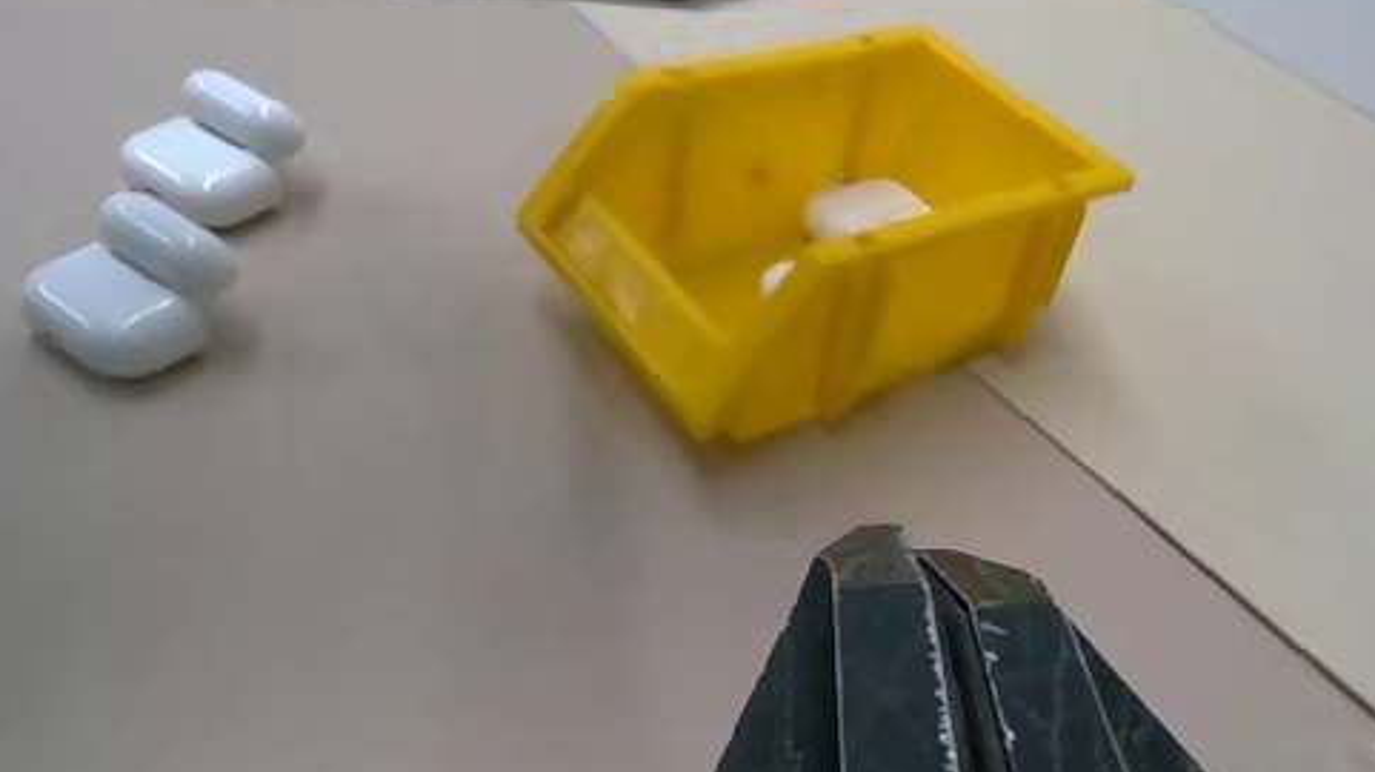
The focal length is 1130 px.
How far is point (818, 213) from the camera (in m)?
0.428
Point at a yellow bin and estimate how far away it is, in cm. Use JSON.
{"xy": [676, 195], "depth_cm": 39.3}
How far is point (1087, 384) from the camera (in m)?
0.409
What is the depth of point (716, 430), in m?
0.351
